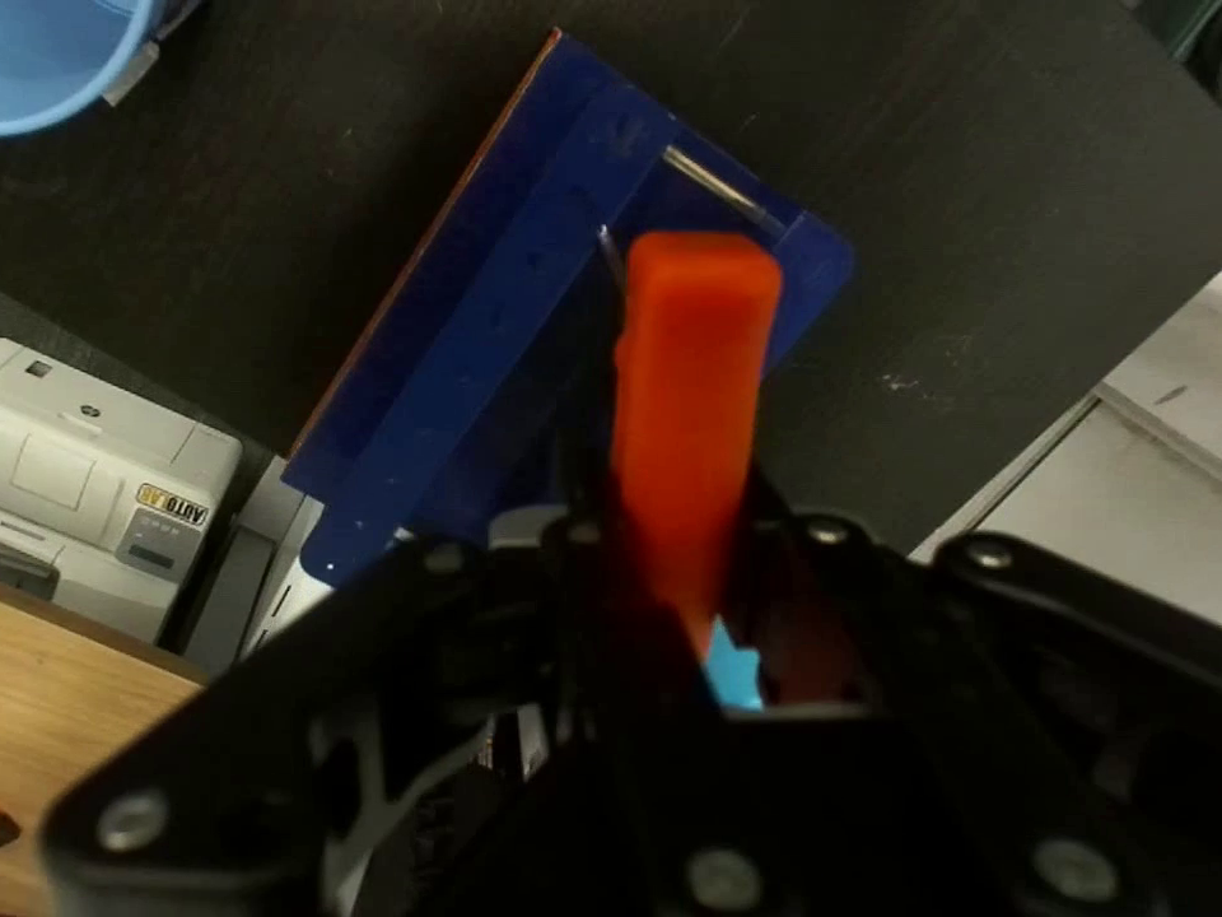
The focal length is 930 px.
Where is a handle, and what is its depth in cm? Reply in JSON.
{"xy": [693, 383], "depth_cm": 13.3}
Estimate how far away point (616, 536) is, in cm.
14.0
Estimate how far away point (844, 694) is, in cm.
10.4
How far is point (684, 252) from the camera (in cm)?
13.0
